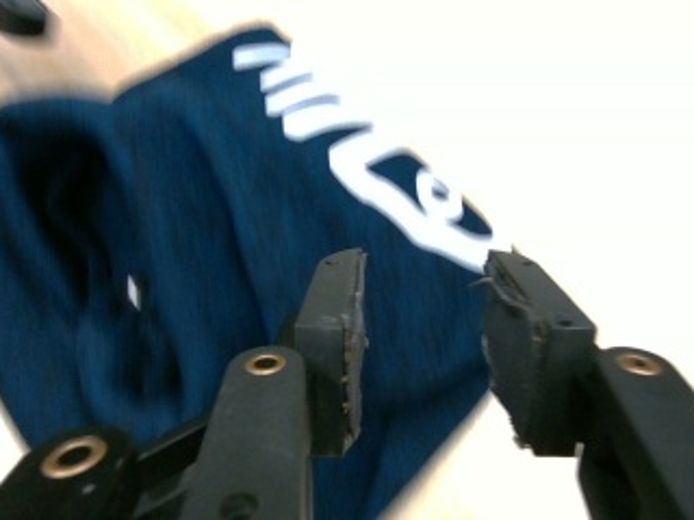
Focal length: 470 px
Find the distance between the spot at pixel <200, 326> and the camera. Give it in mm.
163 mm
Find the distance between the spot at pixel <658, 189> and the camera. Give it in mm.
238 mm
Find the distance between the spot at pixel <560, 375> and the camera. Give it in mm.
72 mm
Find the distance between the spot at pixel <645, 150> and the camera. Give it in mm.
253 mm
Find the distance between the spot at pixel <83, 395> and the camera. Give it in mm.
165 mm
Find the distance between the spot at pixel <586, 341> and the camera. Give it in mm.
70 mm
